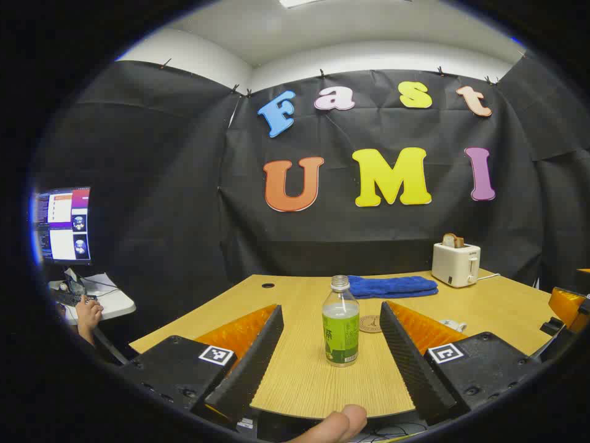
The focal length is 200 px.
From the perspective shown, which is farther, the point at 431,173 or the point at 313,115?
the point at 313,115

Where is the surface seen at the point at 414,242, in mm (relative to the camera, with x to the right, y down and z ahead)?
(488, 97, 696)

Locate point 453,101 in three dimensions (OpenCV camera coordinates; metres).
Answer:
(0.839, -0.803, 0.626)

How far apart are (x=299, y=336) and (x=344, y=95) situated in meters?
1.23

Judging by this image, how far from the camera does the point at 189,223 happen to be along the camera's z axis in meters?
0.80

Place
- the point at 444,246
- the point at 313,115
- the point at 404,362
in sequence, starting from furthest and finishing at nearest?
the point at 313,115 → the point at 444,246 → the point at 404,362

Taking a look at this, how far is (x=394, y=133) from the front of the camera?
29.59 inches

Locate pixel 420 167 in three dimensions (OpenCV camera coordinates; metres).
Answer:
(0.535, -0.278, 0.697)

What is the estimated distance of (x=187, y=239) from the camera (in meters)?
0.77

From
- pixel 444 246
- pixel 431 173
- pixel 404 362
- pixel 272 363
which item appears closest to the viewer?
pixel 404 362

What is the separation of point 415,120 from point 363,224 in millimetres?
662

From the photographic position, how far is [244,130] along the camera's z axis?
1.03 meters

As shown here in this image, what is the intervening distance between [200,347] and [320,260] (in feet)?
2.53

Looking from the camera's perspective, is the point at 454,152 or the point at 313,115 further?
the point at 313,115

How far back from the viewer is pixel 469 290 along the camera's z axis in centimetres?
41.3

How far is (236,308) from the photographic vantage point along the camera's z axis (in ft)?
1.69

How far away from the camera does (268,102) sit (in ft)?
3.44

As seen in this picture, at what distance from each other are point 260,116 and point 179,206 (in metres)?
0.74

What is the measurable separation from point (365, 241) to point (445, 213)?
388mm

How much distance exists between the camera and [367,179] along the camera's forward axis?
0.78m

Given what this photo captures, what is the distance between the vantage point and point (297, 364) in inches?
10.50

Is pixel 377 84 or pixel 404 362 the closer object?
pixel 404 362

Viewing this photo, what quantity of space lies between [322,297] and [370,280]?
0.18m
